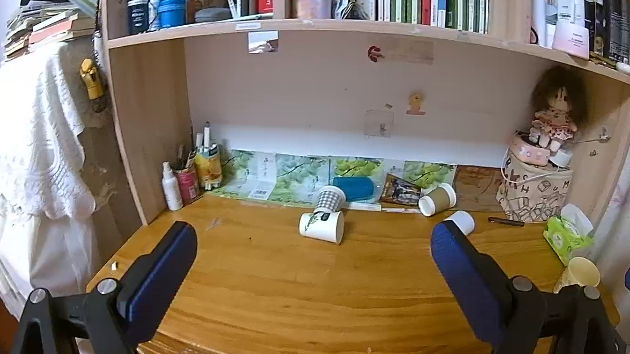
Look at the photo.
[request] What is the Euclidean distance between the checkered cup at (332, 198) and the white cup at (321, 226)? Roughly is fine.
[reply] The distance is about 10 cm.
